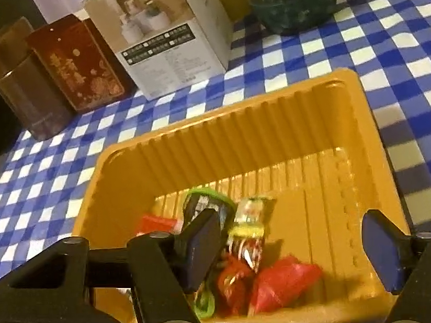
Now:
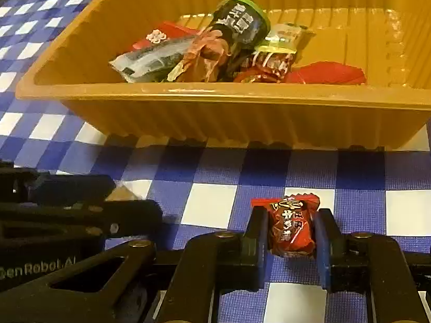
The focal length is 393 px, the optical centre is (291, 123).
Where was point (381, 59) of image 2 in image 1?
[339, 214]
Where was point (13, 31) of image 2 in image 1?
[13, 225]
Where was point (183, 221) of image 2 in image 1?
out of view
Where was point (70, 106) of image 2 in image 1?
out of view
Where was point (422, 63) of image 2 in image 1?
hidden
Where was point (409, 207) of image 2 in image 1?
out of view
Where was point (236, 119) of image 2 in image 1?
out of view
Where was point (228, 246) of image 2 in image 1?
on the gripper
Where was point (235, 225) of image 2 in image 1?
out of view
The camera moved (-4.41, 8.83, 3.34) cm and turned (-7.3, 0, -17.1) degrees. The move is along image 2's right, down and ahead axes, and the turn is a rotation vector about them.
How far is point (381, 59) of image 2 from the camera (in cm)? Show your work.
In image 1: (339, 214)
Lens distortion: small
Without the rotation = (339, 214) rotated by (7.3, 0, 17.1) degrees = (317, 173)
Disparity in y = 173 - 59 = 114 px
Pixels from centre = 173 - 123 = 50 px
Depth = (focal length * move down - pixels from centre * move ahead) / disparity = (393 * 8.83 - 50 * 3.34) / 114 = (3470.19 - 167) / 114 = 3303.19 / 114 = 29.0 cm
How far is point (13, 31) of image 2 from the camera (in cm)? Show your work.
In image 1: (13, 225)
Lens distortion: too large to triangulate
Estimated depth: about 40.9 cm
